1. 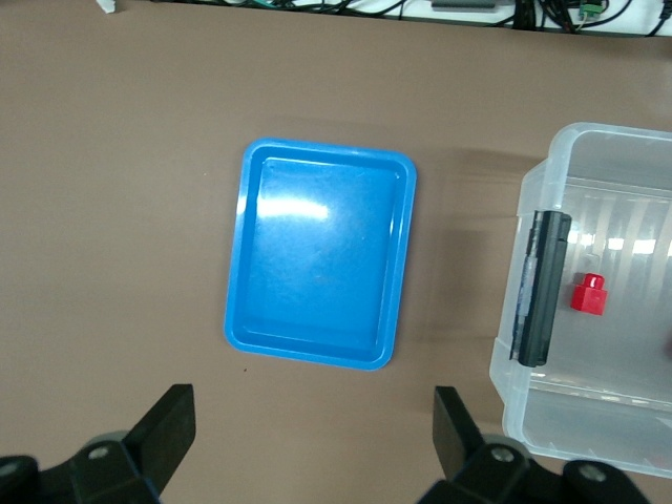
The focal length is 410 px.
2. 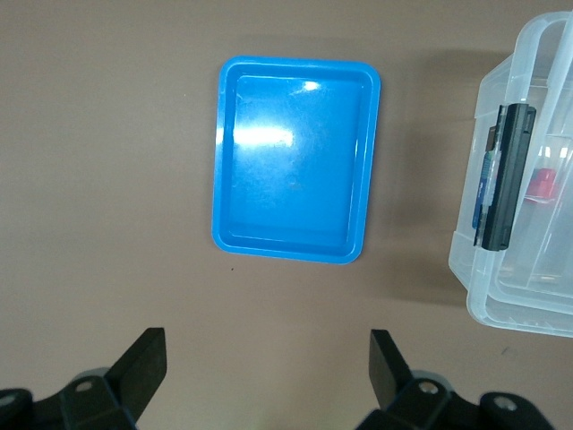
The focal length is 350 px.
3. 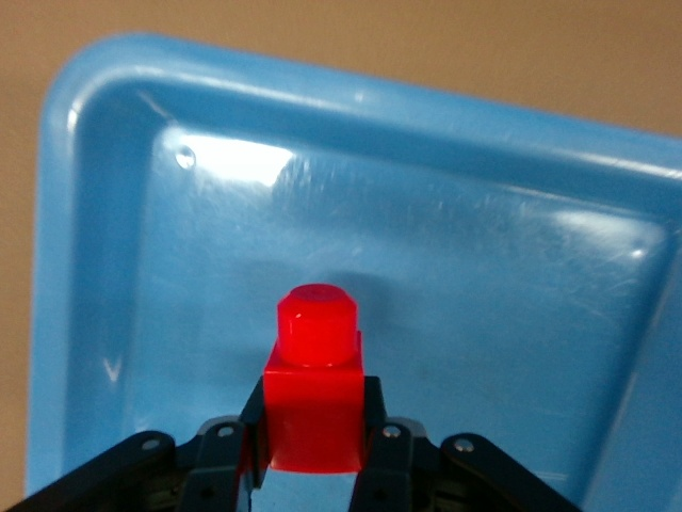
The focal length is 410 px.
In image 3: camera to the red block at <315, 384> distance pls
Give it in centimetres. About 12.8 cm.
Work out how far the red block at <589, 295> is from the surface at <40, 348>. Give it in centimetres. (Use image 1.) About 88.5 cm.
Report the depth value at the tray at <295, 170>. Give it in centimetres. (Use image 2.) About 61.1 cm.
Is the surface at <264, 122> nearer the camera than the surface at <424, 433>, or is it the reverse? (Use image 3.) The surface at <424, 433>.
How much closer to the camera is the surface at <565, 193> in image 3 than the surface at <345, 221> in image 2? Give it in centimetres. 45.7 cm.
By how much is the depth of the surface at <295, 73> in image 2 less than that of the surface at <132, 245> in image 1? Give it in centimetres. 9.4 cm.
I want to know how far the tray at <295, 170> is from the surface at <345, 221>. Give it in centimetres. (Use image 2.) About 12.5 cm.
